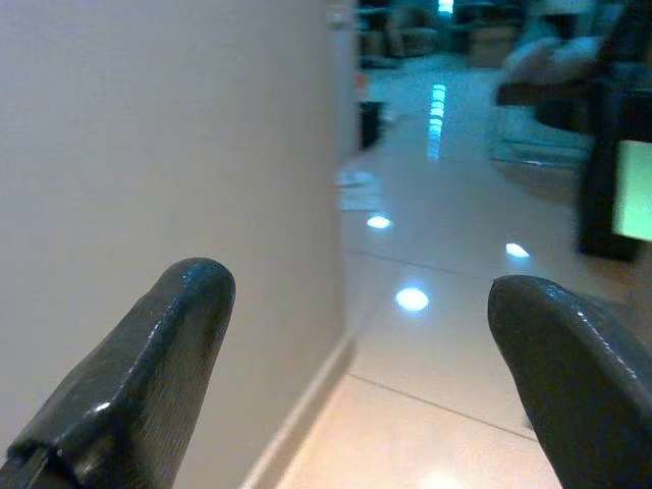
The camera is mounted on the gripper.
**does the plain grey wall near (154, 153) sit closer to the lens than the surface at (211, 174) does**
Yep

